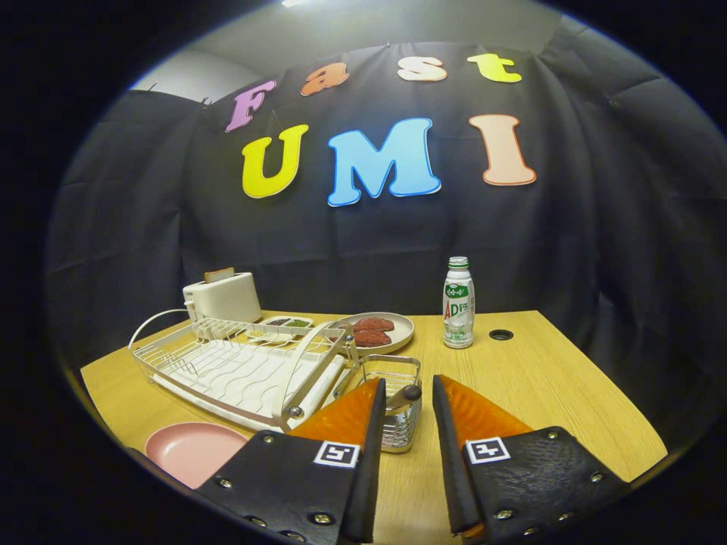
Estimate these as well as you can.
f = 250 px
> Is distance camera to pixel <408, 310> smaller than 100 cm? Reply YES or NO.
YES
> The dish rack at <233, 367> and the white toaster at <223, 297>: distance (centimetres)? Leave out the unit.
26
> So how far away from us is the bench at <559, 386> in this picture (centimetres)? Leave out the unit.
23
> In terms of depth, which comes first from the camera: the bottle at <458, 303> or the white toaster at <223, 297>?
bottle
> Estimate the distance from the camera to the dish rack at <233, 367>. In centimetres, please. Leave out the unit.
41
